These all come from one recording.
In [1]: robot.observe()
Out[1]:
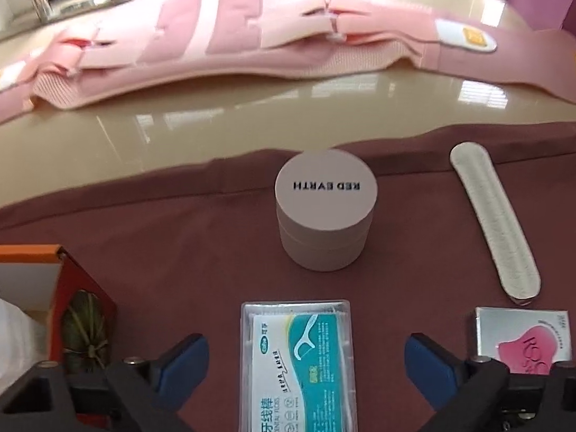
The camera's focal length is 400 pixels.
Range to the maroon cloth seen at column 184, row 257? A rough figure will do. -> 24 centimeters
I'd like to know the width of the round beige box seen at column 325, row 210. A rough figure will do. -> 5 centimeters
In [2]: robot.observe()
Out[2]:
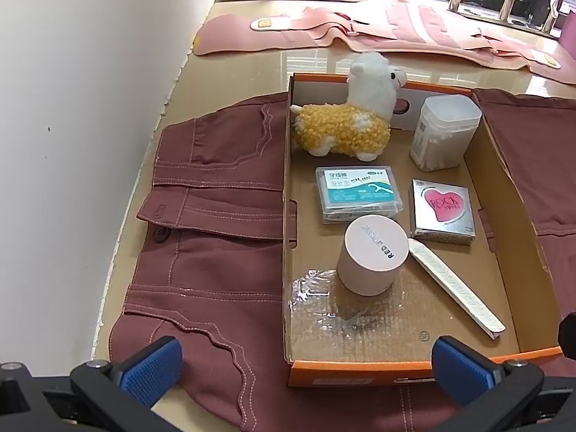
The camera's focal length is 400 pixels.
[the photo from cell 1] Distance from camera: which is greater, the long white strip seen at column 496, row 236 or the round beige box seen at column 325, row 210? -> The long white strip
